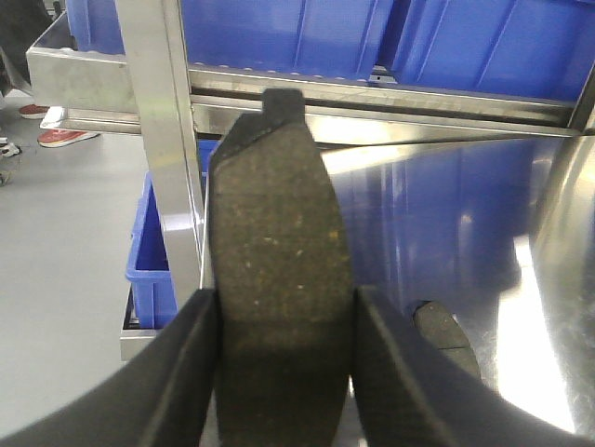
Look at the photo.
I need the actual distance from point (455, 144) to point (590, 220), not the on-screen one.
(a) 0.20 metres (b) 0.29 metres (c) 0.13 metres (d) 0.44 metres
Answer: a
In this picture, how far from the camera is point (499, 97)?
(a) 0.68 metres (b) 1.18 metres
Answer: a
What is the depth separation between point (590, 220) and point (455, 144), the farther of the two?
(a) 0.07 metres (b) 0.14 metres
Answer: b
How far off is point (332, 336) from whoever took this picture?
(a) 0.11 metres (b) 0.05 metres
Answer: a
